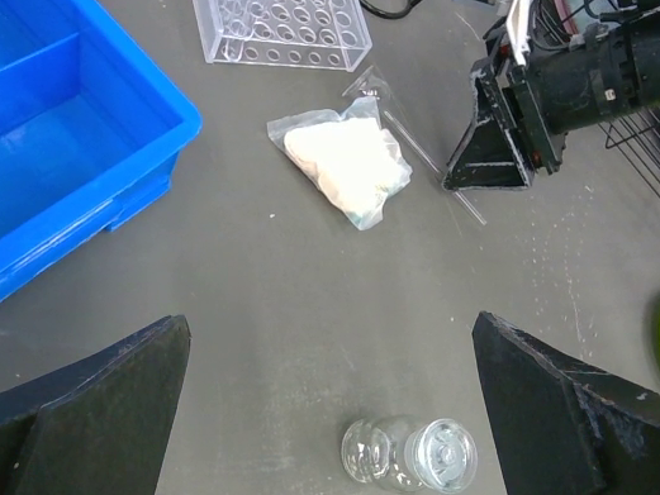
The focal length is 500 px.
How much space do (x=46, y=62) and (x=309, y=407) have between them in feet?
0.85

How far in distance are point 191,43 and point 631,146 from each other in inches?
20.56

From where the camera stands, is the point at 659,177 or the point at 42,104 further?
the point at 659,177

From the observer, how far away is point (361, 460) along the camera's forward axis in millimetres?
309

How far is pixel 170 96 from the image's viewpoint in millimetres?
263

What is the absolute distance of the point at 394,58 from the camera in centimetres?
47.4

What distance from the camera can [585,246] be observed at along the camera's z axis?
1.667ft

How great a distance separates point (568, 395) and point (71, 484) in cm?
8.9

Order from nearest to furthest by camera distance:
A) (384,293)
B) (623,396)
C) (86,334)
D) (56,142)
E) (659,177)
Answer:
(623,396), (86,334), (56,142), (384,293), (659,177)

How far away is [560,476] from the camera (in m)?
0.09

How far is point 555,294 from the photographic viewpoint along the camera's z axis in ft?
1.53

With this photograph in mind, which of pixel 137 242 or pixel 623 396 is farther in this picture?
pixel 137 242

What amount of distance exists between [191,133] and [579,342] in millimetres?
394

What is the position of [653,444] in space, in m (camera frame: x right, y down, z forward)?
(0.043, 0.026, 0.065)

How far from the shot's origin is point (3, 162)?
0.964ft

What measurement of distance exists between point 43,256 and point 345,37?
29.5 cm

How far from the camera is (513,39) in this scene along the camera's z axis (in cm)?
32.7

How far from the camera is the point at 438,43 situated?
0.51m

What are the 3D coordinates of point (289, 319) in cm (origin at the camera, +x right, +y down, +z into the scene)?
(-2.8, 5.0, 34.4)

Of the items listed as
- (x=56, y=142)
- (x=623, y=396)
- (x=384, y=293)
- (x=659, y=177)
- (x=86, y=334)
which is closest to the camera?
(x=623, y=396)

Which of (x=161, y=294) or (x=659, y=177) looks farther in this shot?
(x=659, y=177)

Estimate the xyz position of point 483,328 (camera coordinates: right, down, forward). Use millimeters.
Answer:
(43, 23, 139)

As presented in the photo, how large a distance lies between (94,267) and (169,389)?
0.20m
